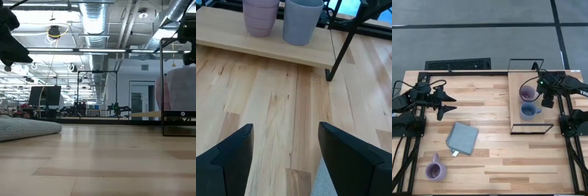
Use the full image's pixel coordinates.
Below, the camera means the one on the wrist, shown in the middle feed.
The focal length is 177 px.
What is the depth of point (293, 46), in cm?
44.1
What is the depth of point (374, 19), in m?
0.736
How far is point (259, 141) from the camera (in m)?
0.301
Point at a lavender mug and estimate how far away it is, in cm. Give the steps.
Position in the image: (260, 13)
Edge pixels: (244, 18), (275, 18)
Apparent size = 275 - 244 = 31 px
Actual size: about 7.6 cm
Depth = focal length * actual size / apparent size = 177 * 7.6 / 31 = 43.4 cm
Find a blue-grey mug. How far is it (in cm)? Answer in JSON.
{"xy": [302, 20], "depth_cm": 39.2}
